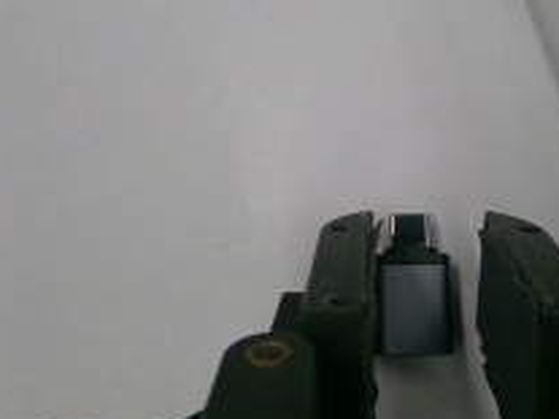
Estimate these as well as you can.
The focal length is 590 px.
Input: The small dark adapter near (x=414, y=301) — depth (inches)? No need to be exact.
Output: 3 inches
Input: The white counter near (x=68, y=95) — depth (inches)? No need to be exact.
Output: 5 inches
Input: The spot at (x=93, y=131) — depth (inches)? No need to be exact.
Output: 5 inches
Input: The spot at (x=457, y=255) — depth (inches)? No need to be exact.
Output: 4 inches
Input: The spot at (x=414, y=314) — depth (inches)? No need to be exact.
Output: 3 inches
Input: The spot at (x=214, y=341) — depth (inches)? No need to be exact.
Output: 4 inches
